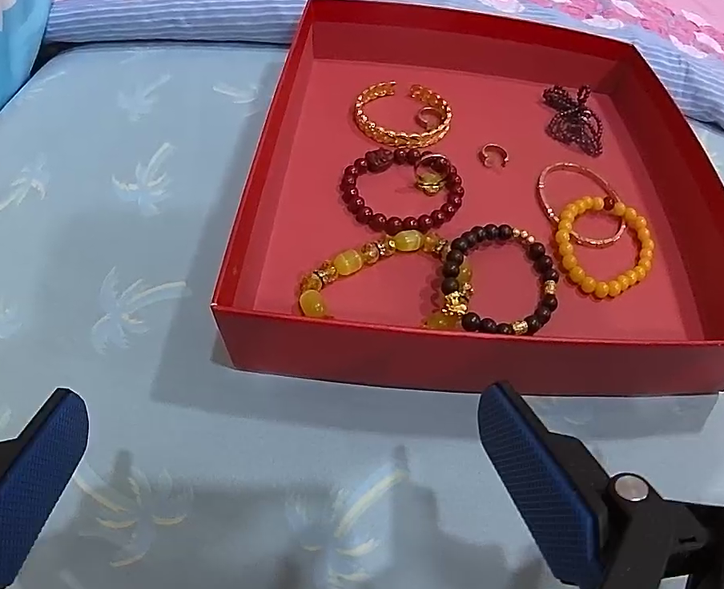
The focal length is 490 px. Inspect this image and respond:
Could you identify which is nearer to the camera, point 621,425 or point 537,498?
point 537,498

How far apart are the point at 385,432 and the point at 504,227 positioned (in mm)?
115

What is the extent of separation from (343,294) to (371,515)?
0.10 metres

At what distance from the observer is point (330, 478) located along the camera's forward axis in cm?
17.6

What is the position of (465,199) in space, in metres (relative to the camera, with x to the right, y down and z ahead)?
(0.056, -0.049, 0.255)

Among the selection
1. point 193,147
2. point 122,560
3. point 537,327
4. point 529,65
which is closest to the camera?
point 122,560

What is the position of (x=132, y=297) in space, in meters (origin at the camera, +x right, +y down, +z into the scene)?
(-0.106, 0.003, 0.211)

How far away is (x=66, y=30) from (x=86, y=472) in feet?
1.19

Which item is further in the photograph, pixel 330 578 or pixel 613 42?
pixel 613 42

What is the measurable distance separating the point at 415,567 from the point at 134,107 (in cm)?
31.2

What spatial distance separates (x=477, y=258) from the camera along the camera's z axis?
0.23m

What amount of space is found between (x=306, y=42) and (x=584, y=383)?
25.4cm

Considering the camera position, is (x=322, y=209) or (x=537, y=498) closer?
(x=537, y=498)

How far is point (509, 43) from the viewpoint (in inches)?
11.84

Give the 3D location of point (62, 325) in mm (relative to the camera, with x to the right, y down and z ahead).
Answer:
(-137, 17, 198)

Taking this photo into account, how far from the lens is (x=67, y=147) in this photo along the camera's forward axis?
0.26 metres

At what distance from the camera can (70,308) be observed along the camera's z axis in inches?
8.01

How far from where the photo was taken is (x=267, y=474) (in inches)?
6.88

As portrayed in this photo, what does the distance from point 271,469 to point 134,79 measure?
29.1 cm

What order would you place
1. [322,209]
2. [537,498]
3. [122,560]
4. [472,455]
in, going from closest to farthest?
[537,498], [122,560], [472,455], [322,209]

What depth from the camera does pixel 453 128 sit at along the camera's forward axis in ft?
0.94

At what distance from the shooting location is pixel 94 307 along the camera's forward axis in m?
0.20

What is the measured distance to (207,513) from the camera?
6.47 inches
